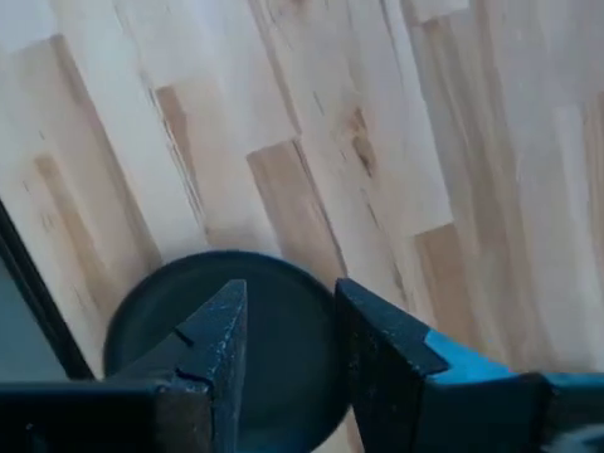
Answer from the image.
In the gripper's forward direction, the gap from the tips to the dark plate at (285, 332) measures 17cm.
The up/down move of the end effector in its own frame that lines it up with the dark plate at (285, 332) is 13cm down.
